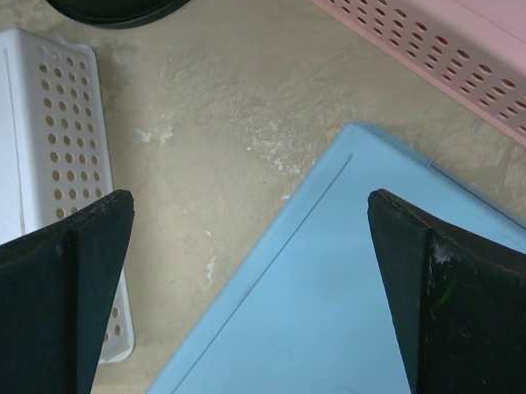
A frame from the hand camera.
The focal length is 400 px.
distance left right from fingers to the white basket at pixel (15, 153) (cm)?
17.5 cm left
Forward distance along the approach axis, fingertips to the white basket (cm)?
around 10.5 cm
